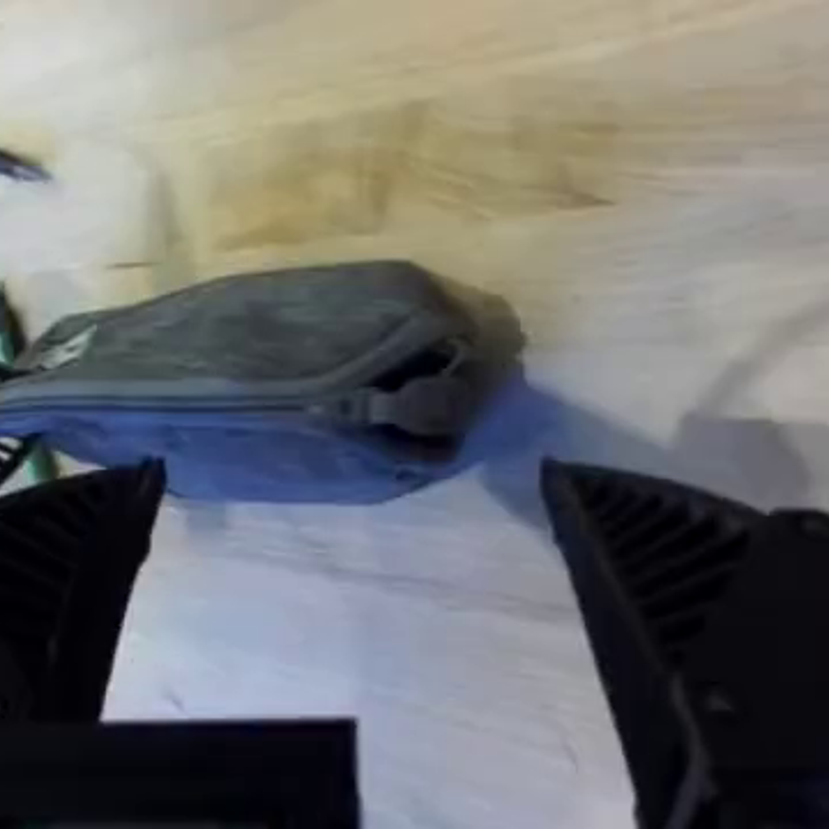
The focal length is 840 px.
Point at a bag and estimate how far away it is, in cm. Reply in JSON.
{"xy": [245, 378], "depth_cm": 25.6}
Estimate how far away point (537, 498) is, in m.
0.285
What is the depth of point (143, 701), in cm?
42.3
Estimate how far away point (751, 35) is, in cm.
23.8
